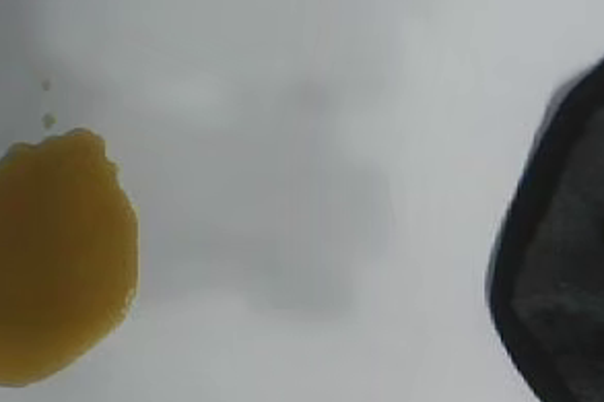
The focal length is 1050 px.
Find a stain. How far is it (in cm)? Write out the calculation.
Pixel: (38, 281)
Edge pixels: (36, 145), (36, 380)
Size in the image = 380 - 145 = 235 px
Real size ≈ 6.5 cm
Distance from the camera = focal length * real size / size in the image = 1050 * 6.5 / 235 = 29.0 cm
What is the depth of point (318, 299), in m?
0.281
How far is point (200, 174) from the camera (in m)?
0.288
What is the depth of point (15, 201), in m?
0.286
